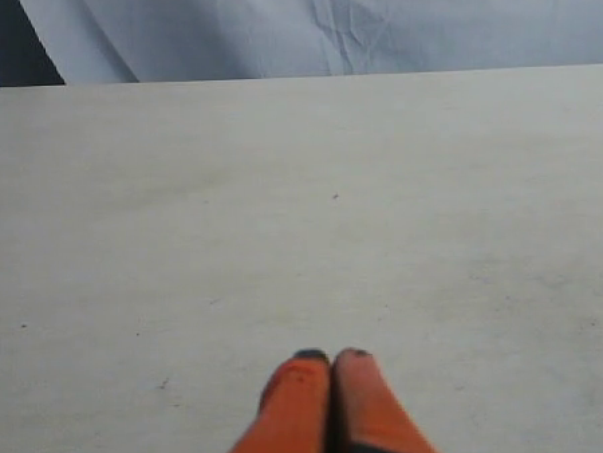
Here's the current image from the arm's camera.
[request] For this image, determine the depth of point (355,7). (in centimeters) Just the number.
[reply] 70.3
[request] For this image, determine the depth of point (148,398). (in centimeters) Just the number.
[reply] 32.7
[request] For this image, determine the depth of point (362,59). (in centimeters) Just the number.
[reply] 73.7
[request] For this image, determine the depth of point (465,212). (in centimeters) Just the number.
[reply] 45.3
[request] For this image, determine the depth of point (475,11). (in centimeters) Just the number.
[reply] 71.3
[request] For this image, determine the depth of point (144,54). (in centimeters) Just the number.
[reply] 72.7
